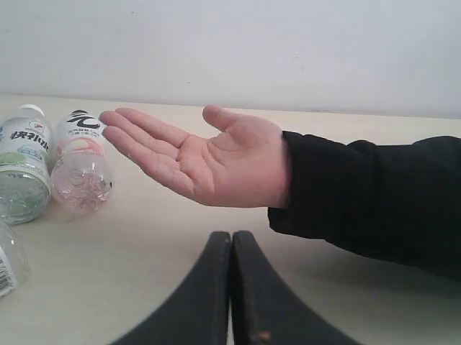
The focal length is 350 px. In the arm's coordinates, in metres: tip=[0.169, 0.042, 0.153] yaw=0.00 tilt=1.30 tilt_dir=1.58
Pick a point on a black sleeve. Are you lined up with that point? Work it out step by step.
Black sleeve: pixel (374, 198)
Where the gripper would land if it went straight down: below the picture
Gap right in the picture ≈ 0.102 m
Gap up in the picture ≈ 0.112 m
Picture right, in the arm's axes = (cos(yaw), sin(yaw)) = (cos(0.00), sin(0.00)) = (1.000, 0.000)
Picture up, in the arm's axes = (-sin(yaw), cos(yaw)) = (0.000, 1.000)
Move = gap right × picture right + gap up × picture up = 0.102 × (1.000, 0.000) + 0.112 × (0.000, 1.000) = (0.102, 0.112) m
New position = tip + move = (0.169, 0.042) + (0.102, 0.112) = (0.271, 0.154) m
Distance to move = √(0.102² + 0.112²) = 0.151 m
Lined up (within 0.02 m)? 0.151 ≥ 0.02, so no
